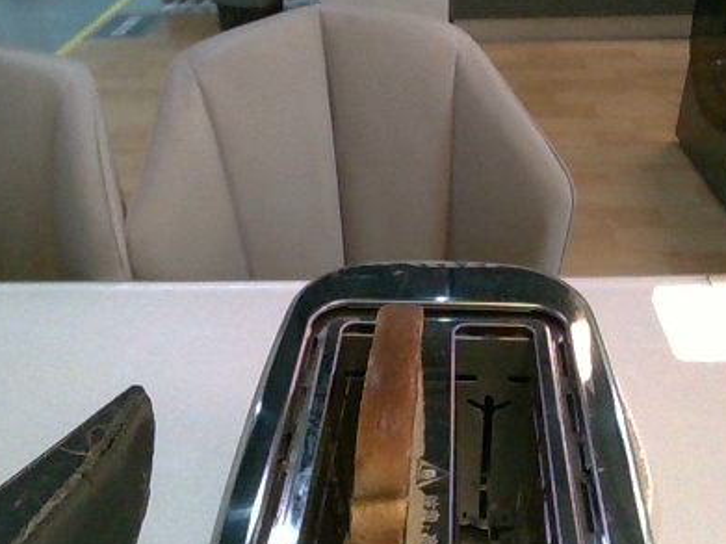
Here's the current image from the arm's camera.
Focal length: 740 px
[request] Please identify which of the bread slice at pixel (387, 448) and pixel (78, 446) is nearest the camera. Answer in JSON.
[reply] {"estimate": "pixel (78, 446)"}
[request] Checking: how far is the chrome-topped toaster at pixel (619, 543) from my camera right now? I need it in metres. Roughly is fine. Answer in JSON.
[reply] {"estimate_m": 0.25}
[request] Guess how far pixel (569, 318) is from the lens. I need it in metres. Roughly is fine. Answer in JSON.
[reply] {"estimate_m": 0.35}
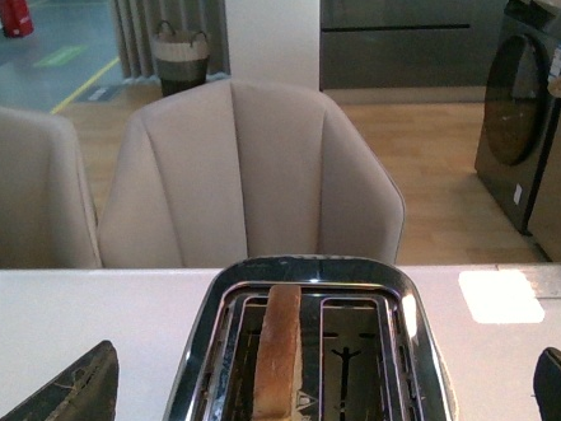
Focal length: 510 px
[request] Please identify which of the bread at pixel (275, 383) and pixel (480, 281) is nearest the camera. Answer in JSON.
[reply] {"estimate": "bread at pixel (275, 383)"}
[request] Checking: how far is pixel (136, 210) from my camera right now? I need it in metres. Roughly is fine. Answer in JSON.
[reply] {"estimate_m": 0.79}
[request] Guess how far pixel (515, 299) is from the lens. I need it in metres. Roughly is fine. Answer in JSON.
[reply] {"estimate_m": 0.64}
